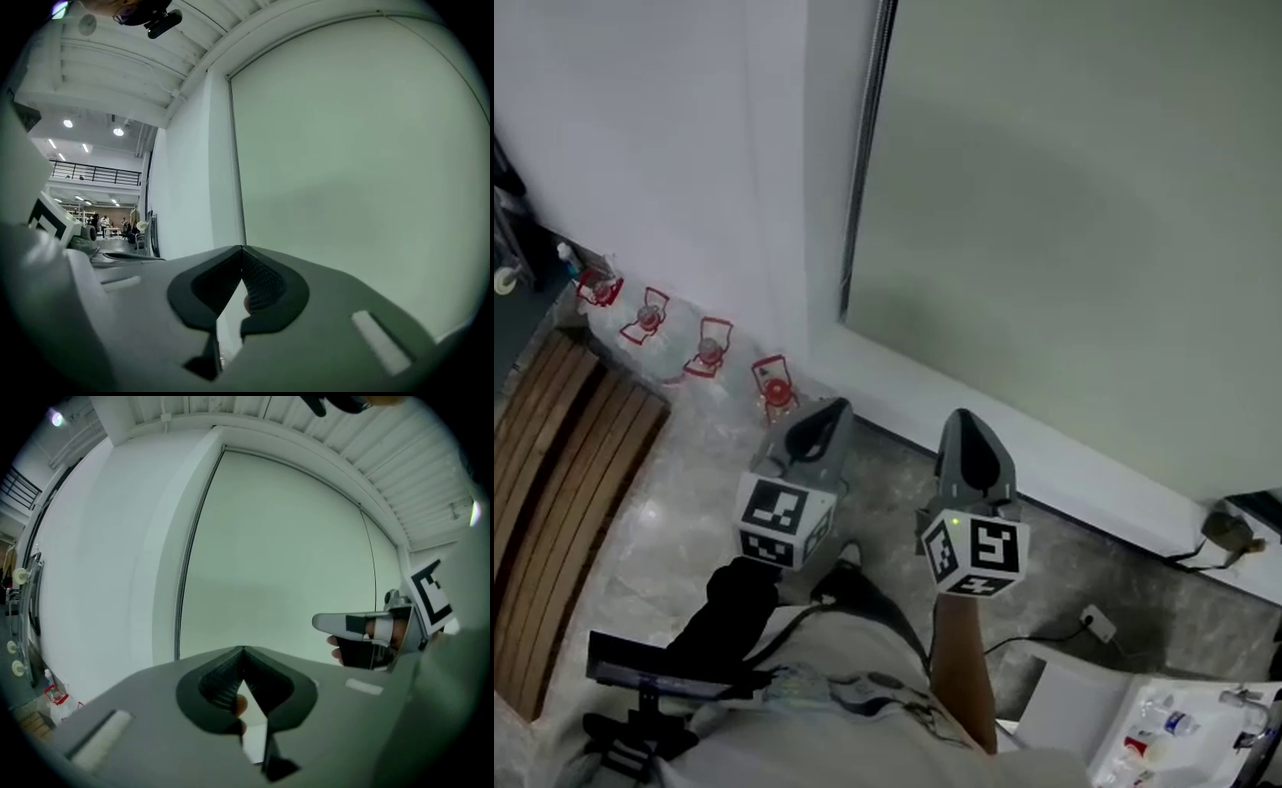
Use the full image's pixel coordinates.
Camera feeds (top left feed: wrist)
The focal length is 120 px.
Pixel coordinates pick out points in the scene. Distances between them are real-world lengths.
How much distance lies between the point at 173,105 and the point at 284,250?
6.027 feet

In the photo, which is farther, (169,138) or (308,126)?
(169,138)

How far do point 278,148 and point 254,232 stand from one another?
1.353ft

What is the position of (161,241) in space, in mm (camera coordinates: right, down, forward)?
(-962, 573, 1096)

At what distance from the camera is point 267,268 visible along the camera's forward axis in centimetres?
7.2

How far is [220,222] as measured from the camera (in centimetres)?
49.4

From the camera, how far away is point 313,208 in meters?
0.39

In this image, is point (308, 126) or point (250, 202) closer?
point (308, 126)

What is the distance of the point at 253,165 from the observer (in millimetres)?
580

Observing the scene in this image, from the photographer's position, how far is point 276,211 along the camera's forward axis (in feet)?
1.57

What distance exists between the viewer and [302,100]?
426 millimetres

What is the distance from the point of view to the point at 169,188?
95.6cm

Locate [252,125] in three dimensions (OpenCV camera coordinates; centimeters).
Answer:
(4.1, -38.0, 60.7)

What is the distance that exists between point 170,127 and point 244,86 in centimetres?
113.7

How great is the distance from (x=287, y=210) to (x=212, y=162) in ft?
1.32

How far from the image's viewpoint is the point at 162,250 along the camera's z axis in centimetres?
107.9

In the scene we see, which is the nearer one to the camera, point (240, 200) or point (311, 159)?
point (311, 159)
